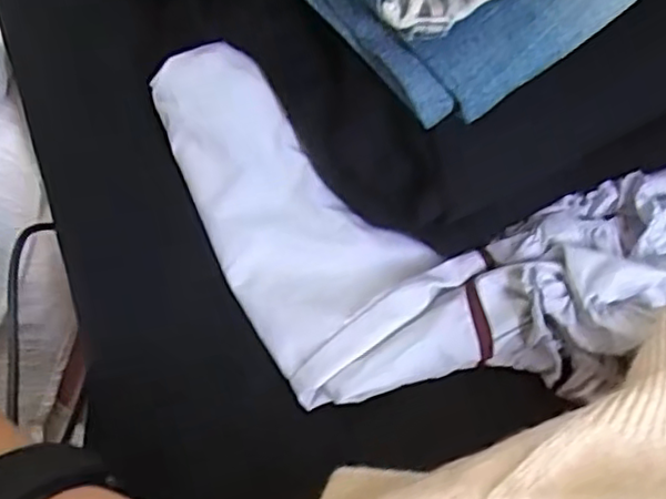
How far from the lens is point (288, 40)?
308 millimetres

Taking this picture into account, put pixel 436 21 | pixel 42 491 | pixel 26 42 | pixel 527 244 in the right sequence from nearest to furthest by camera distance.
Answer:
pixel 42 491, pixel 436 21, pixel 527 244, pixel 26 42

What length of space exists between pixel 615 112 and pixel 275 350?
153mm

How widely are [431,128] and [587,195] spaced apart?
74 millimetres

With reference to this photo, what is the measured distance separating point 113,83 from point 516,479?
36.2 centimetres

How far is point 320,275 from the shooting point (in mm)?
284

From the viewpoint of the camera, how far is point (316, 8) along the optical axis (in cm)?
28.7

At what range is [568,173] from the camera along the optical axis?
0.268 m

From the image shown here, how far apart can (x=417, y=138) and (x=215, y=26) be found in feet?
0.398

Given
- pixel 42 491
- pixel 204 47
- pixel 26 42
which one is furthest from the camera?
pixel 26 42

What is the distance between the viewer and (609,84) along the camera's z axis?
250 millimetres

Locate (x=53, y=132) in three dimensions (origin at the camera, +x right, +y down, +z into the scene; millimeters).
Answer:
(-189, -79, 485)

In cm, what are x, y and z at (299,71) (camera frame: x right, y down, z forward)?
(-1.5, -7.7, 30.7)

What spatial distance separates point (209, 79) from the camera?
318mm

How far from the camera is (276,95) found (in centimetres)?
31.3

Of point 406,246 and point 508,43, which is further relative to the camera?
point 406,246

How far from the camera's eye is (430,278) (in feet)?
0.904

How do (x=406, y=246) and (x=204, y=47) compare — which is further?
(x=204, y=47)

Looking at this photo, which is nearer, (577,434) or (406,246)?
(577,434)

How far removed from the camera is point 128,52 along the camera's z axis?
440 millimetres

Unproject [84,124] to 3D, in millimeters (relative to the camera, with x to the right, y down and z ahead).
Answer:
(-166, -84, 480)

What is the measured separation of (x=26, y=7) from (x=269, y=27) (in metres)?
0.189

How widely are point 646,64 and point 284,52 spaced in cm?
14.6
